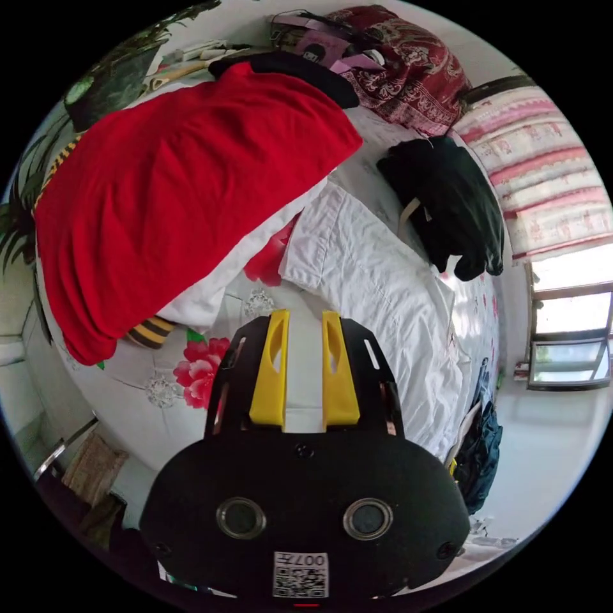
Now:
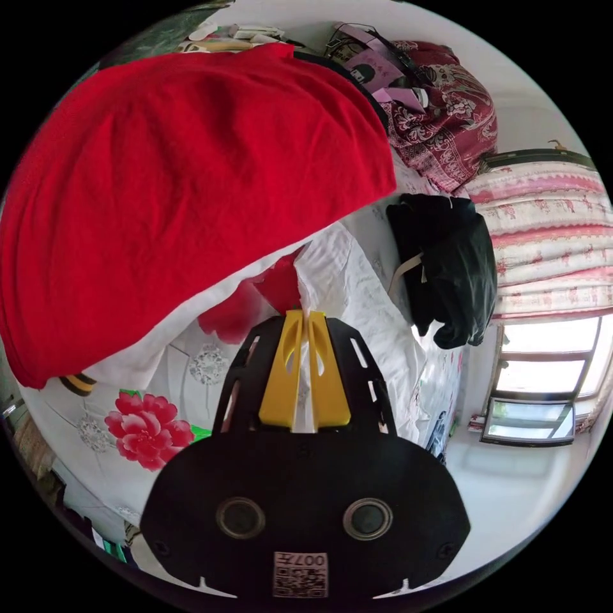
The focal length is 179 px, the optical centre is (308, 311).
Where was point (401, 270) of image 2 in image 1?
[406, 214]
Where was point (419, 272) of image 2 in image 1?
[422, 212]
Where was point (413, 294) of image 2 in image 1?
[423, 235]
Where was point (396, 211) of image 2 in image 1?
[385, 164]
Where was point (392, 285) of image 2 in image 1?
[400, 228]
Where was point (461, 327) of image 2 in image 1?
[476, 255]
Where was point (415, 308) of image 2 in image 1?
[429, 247]
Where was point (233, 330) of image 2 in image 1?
[272, 275]
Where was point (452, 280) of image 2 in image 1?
[450, 209]
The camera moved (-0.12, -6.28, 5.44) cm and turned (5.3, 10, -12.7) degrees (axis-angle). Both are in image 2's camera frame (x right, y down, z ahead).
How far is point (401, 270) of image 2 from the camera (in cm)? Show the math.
In image 1: (406, 214)
Lens distortion: too large to triangulate
Estimated depth ≈ 41.5 cm
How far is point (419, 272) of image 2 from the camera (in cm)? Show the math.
In image 1: (422, 212)
Lens distortion: too large to triangulate
Estimated depth ≈ 40.8 cm
